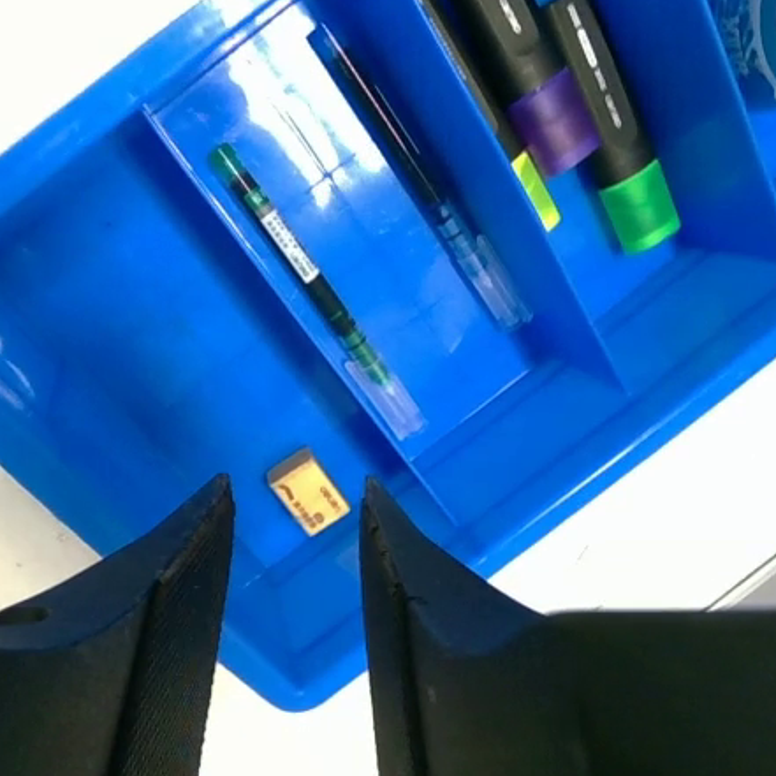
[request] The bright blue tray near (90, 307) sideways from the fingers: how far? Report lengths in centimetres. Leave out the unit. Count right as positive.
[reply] -8.3
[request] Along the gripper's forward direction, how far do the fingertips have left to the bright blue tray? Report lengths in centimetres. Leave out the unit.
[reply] 11.4
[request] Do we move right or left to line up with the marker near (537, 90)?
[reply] right
